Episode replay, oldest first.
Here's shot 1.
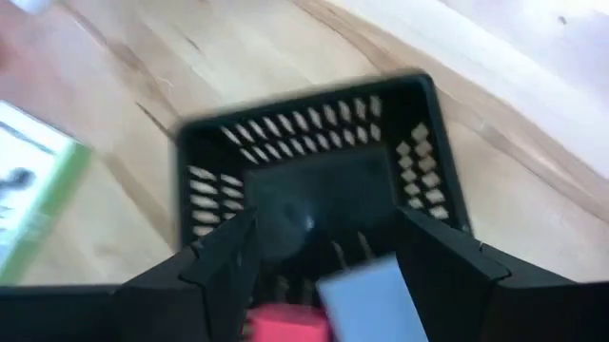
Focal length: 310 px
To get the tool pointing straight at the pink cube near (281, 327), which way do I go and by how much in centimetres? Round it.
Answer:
Left by 2 cm / down by 5 cm
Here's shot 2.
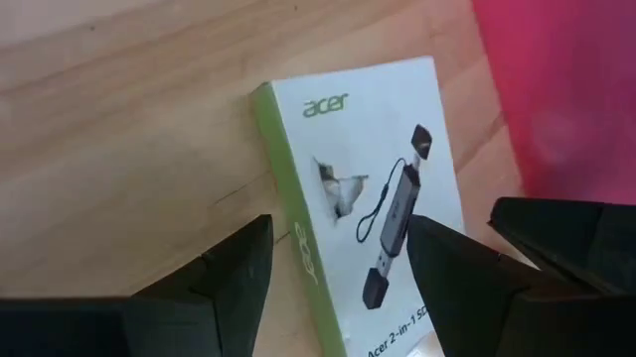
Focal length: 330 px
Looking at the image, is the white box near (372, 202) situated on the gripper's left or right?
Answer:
Right
